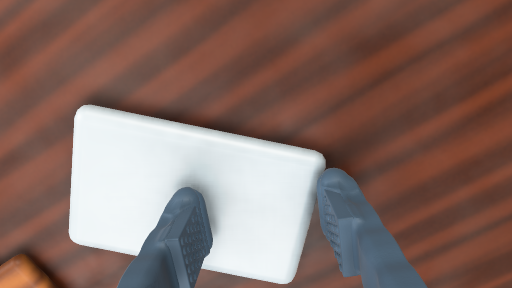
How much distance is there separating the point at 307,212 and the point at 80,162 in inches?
4.32

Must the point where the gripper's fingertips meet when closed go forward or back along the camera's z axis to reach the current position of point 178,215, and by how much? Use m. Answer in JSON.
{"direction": "back", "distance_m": 0.019}

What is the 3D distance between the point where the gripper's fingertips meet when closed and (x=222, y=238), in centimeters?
2.7

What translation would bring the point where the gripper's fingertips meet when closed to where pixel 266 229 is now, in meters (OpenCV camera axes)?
(0.002, 0.010, 0.007)

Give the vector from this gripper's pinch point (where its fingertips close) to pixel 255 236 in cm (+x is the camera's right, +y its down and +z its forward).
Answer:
(-0.4, 1.4, 0.8)

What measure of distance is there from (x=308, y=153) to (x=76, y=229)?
0.121 meters

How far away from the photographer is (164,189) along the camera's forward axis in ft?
0.579

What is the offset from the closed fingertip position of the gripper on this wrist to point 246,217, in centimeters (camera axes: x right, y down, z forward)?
(-0.8, 0.4, 0.5)

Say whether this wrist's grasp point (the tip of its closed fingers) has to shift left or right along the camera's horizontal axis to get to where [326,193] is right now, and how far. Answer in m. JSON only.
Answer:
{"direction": "right", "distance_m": 0.026}

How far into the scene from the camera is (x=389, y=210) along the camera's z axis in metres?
0.187

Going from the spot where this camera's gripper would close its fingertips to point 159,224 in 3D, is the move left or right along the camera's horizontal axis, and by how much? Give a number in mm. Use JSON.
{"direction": "left", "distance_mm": 44}

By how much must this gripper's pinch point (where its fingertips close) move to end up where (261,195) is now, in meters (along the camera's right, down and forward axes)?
(-0.001, -0.007, 0.001)

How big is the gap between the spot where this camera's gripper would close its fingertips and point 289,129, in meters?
0.040

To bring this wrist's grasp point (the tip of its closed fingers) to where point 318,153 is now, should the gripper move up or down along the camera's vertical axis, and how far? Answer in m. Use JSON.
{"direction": "up", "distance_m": 0.027}

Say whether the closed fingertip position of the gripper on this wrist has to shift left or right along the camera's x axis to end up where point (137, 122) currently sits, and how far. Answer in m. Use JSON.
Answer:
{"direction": "left", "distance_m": 0.057}

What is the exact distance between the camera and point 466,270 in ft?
0.642

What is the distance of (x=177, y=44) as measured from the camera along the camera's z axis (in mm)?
167

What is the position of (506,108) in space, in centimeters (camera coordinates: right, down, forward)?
(11.4, -1.6, 16.9)

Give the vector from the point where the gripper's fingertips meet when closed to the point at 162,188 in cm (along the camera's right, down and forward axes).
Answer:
(-4.8, -1.0, 0.2)

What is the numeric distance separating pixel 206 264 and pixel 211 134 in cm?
6.8
